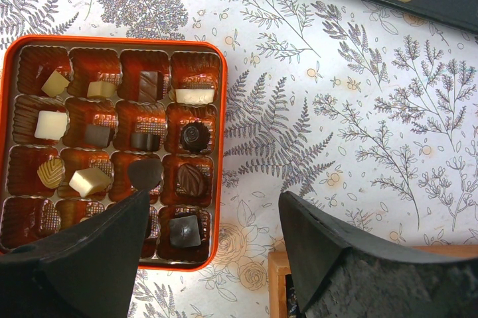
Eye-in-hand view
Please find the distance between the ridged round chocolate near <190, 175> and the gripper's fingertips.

Something like 0.119 m.

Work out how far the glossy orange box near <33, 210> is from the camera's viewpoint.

The depth is 0.257 m.

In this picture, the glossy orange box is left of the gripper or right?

Left.

